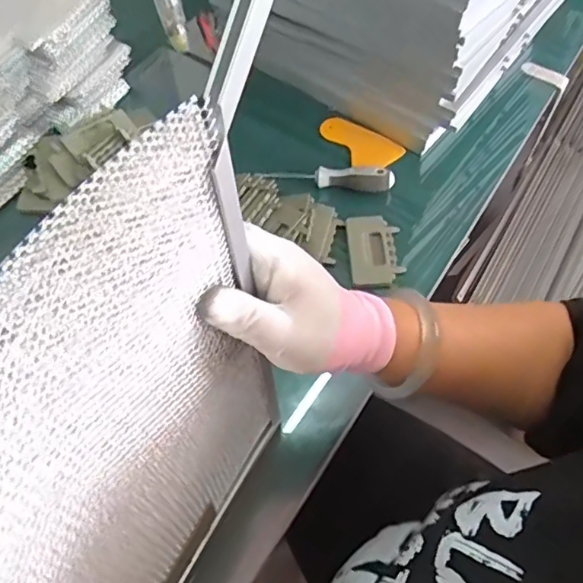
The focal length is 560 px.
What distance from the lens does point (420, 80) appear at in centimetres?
58.5

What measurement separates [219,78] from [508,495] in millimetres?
240

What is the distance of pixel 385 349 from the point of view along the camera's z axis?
0.35 m

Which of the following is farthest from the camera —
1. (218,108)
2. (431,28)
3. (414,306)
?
(431,28)

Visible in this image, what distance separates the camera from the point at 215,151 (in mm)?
229

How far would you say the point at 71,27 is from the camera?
62.5cm

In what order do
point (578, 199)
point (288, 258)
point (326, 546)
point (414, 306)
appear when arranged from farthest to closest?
1. point (578, 199)
2. point (326, 546)
3. point (414, 306)
4. point (288, 258)

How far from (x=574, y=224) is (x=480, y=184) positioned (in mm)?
168

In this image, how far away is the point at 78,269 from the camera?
0.780 feet

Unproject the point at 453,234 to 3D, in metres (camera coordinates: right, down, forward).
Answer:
(0.251, -0.088, 0.860)

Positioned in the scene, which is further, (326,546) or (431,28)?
(326,546)

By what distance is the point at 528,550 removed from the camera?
26.0 cm

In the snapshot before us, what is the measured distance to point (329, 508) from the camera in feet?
1.94

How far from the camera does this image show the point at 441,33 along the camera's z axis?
0.52 m

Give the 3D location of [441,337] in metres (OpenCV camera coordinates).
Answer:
(0.100, 0.031, 0.370)

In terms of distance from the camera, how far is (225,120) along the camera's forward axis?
0.722 feet

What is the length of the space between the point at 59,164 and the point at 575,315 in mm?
538

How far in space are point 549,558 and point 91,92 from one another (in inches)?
26.79

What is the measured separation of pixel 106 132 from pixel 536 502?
581 millimetres

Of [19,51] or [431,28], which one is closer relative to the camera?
[431,28]

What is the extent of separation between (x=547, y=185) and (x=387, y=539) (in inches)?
27.01

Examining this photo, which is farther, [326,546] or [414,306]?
[326,546]

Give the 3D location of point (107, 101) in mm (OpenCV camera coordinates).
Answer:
(-235, -242, 711)
